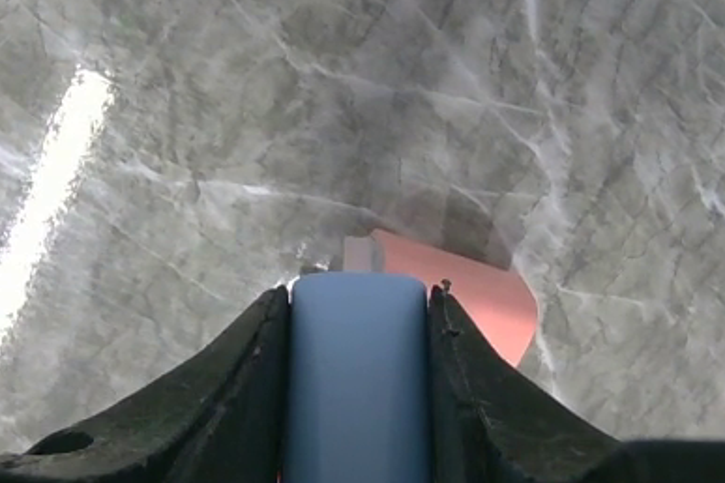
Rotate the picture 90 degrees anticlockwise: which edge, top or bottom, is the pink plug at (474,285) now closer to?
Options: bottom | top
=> top
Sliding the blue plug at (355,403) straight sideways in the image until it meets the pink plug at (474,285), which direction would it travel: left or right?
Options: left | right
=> right
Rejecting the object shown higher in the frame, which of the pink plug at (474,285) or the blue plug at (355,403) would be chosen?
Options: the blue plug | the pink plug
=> the blue plug
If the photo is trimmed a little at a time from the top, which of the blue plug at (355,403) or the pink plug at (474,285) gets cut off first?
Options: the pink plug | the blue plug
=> the pink plug
